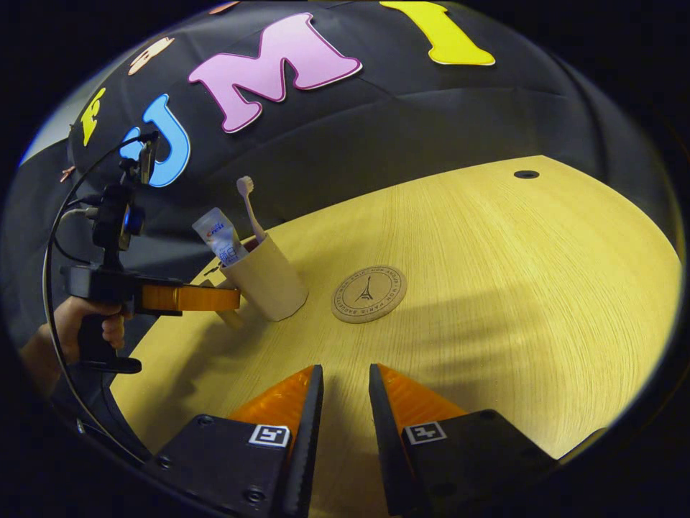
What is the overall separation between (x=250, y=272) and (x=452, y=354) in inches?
8.38

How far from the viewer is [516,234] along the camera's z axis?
212mm

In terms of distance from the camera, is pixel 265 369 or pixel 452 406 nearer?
pixel 452 406

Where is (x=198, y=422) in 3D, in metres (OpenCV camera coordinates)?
(-0.058, 0.075, 0.055)

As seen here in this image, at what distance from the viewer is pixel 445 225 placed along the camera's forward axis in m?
0.293

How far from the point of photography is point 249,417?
7.6 centimetres

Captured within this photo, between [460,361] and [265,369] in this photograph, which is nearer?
[460,361]

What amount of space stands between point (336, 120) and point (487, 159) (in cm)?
36.1

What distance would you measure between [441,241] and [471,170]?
0.303 metres

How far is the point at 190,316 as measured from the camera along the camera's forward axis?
40.2cm

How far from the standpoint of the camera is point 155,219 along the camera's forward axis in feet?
2.046

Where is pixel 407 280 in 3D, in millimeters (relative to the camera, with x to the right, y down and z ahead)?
(66, 25, 236)

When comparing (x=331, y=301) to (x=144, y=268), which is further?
(x=144, y=268)

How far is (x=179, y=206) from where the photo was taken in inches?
23.38

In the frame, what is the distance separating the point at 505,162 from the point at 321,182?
0.455m

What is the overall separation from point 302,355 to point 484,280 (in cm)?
19.2

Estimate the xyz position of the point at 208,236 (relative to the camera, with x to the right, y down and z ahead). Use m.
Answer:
(-0.154, -0.031, 0.229)

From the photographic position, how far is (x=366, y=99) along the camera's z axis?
0.373 metres

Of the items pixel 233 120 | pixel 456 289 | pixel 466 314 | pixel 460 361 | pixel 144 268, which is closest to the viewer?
pixel 460 361

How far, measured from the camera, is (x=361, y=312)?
22.3cm

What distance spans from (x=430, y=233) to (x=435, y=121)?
325 millimetres

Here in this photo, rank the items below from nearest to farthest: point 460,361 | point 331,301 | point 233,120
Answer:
point 460,361 < point 331,301 < point 233,120

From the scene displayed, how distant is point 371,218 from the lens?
0.417 meters
